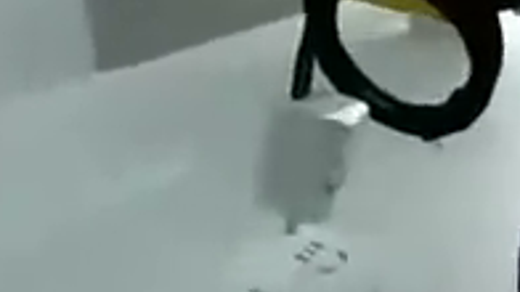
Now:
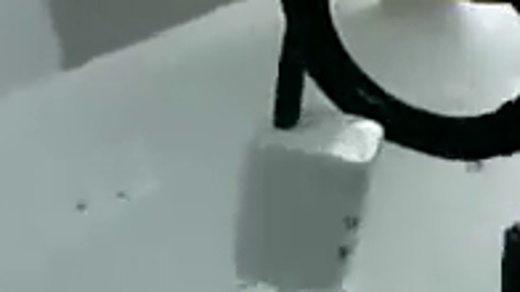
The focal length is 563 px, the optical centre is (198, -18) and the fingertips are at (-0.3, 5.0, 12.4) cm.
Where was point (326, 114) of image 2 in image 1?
[326, 93]
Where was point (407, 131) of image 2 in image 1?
[381, 111]
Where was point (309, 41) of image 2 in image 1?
[320, 38]
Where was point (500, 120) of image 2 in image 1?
[447, 109]
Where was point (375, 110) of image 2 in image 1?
[362, 93]
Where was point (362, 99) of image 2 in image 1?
[354, 84]
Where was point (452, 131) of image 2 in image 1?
[413, 114]
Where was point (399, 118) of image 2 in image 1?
[377, 101]
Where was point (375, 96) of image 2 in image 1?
[363, 83]
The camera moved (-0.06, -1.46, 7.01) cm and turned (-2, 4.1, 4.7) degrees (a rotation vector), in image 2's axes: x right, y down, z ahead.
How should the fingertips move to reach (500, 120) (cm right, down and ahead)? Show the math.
In image 1: (447, 109)
Lens distortion: too large to triangulate
Depth: about 13.4 cm
Right of the camera: about 8.2 cm
Down from the camera: about 3.8 cm
From the fingertips = (right, down, depth) - fingertips = (8.2, 3.8, 13.4) - (-0.3, 5.0, 12.4) = (8.5, -1.2, 1.0) cm
Between the fingers? no
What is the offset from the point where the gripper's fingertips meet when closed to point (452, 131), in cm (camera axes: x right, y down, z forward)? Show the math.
In image 1: (413, 114)
Lens distortion: too large to triangulate
Depth: about 14.5 cm
Right of the camera: about 7.3 cm
Down from the camera: about 4.3 cm
From the fingertips = (right, down, depth) - fingertips = (7.3, 4.3, 14.5) - (-0.3, 5.0, 12.4) = (7.6, -0.7, 2.1) cm
Between the fingers? no
